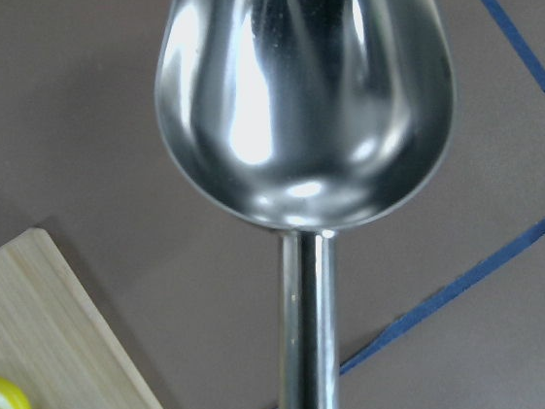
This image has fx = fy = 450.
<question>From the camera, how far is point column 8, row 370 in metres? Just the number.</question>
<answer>0.261</answer>
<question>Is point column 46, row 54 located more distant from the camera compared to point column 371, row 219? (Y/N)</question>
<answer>Y</answer>
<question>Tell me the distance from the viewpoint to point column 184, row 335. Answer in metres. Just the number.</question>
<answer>0.287</answer>
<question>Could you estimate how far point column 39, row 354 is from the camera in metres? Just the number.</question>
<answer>0.263</answer>
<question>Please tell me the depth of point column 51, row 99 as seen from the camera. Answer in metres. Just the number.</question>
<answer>0.294</answer>
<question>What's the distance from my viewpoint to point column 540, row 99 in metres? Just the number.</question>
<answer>0.318</answer>
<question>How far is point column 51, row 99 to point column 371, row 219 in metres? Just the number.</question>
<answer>0.255</answer>
